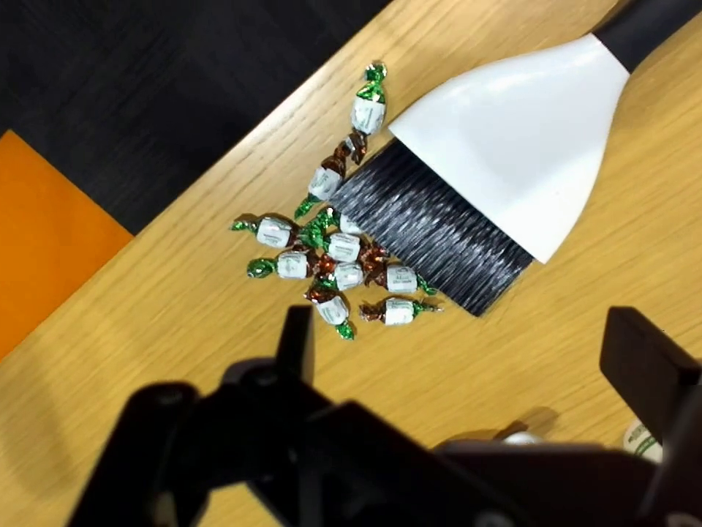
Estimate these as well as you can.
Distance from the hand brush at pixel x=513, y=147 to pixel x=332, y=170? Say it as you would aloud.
twelve centimetres
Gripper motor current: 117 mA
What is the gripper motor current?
117 mA
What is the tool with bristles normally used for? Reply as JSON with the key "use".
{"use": "sweeping up dust, crumbs and small debris"}
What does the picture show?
A white hand brush with dark bristles lies beside a cluster of twist-wrapped candies on a wooden surface, with black gripper parts in the foreground.
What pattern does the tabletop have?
Light wood grain
